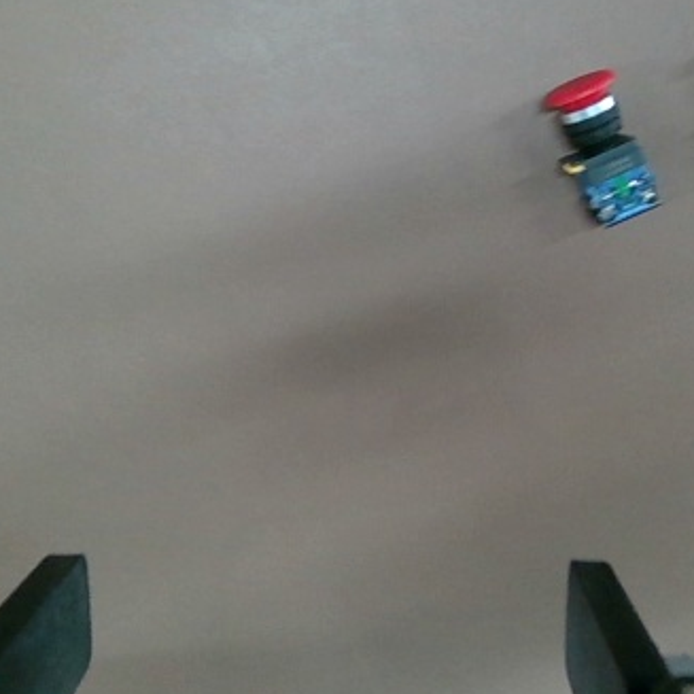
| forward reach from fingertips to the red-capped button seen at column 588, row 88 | 0.276 metres |
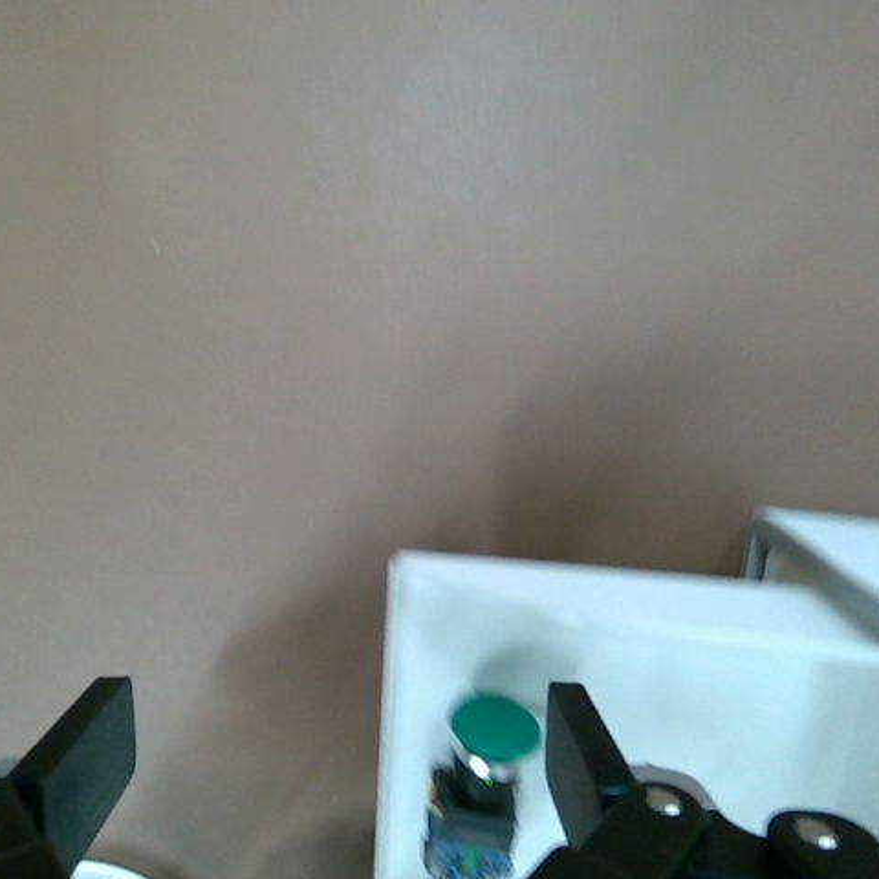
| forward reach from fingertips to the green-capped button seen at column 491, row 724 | 0.111 metres |
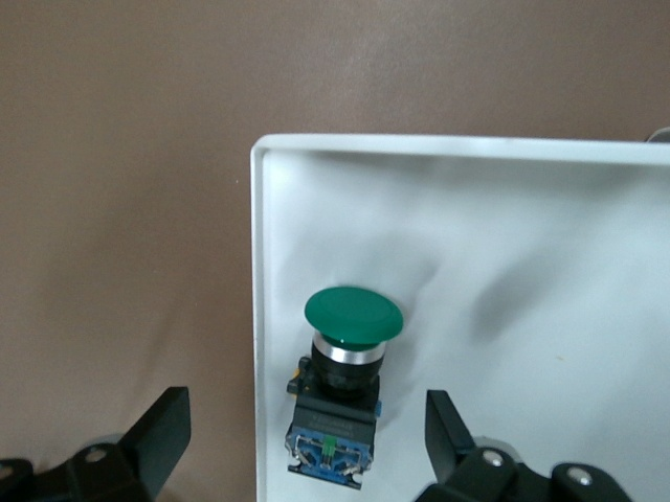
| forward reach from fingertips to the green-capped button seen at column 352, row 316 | 0.034 metres |
